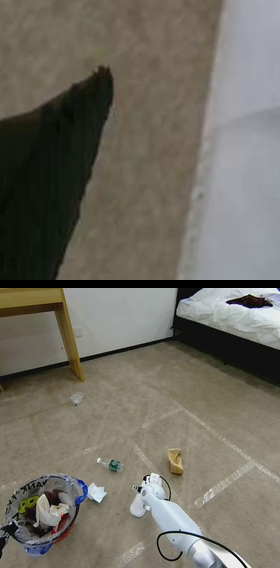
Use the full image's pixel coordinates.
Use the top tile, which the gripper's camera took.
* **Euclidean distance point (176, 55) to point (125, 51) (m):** 0.020
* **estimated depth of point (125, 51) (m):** 0.176
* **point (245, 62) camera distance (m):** 0.155
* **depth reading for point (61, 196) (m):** 0.104
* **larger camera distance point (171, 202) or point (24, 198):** point (171, 202)
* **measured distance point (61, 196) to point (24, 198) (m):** 0.014
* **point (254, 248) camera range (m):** 0.154
